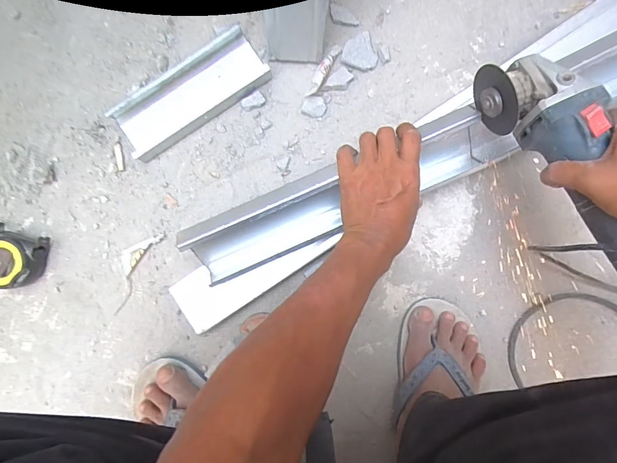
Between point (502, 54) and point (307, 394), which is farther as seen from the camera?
point (502, 54)

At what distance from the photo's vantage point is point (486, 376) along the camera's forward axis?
516 millimetres

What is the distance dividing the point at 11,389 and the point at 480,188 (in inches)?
27.90

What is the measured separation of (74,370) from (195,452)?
435 millimetres

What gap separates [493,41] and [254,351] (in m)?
0.546

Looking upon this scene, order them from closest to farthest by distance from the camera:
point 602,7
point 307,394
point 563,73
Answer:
point 307,394 < point 563,73 < point 602,7

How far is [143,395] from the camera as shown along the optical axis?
49.1 centimetres

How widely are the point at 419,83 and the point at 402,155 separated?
0.190 meters

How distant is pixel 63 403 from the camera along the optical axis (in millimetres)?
517

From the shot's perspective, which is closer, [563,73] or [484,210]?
[563,73]

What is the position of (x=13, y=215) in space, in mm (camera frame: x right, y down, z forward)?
(-415, -22, 524)

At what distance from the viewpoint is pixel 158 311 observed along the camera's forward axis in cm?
52.1

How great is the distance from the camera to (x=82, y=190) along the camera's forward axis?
20.73 inches

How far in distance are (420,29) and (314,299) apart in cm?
44.2

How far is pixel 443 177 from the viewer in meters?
0.487

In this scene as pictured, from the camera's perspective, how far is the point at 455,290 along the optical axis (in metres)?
0.516

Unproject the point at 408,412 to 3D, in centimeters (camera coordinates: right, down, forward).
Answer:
(12.3, 22.3, 45.8)

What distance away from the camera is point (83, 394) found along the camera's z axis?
1.712ft

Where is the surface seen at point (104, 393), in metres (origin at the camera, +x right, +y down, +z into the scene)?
(-0.284, 0.225, 0.519)

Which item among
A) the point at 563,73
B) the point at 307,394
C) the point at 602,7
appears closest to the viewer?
the point at 307,394

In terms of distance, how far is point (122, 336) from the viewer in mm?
521

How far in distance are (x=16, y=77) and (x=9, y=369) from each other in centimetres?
41.1

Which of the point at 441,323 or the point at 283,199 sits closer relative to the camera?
the point at 283,199
